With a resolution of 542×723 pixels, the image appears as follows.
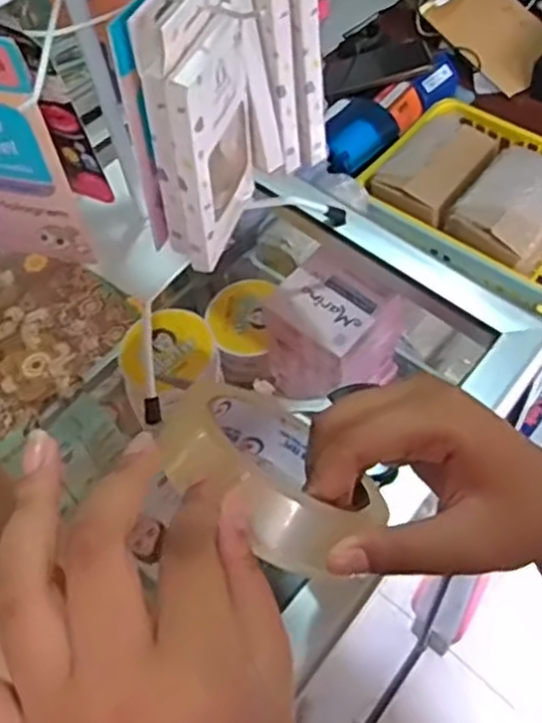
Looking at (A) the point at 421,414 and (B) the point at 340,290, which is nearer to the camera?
(A) the point at 421,414

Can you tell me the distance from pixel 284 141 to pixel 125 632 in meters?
0.277

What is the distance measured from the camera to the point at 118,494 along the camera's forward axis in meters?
0.233

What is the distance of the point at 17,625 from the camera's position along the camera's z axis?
0.214 m

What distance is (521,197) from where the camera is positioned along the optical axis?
26.04 inches

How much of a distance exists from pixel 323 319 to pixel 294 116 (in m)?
0.175

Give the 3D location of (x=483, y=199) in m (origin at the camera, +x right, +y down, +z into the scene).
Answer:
(0.205, -0.156, 0.680)

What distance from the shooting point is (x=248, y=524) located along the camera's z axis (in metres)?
0.270

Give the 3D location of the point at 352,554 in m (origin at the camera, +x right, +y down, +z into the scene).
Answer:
(0.031, 0.069, 0.283)

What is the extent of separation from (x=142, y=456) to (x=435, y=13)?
2.724 feet

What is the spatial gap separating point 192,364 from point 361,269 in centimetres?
17.2

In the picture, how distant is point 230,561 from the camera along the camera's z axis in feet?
0.830

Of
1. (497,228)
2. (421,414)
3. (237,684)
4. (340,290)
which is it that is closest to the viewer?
(237,684)

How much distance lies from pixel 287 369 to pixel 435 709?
918 mm

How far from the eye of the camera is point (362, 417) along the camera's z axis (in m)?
0.288

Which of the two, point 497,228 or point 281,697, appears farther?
point 497,228

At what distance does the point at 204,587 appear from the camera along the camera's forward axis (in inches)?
8.94

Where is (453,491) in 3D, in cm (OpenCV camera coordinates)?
(7.1, 4.9, 29.0)

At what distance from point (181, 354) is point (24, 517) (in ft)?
1.352

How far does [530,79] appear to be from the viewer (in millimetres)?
884

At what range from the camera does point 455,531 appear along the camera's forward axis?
283mm

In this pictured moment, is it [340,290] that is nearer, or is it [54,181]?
[54,181]

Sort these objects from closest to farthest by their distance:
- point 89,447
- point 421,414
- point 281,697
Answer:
point 281,697 → point 421,414 → point 89,447
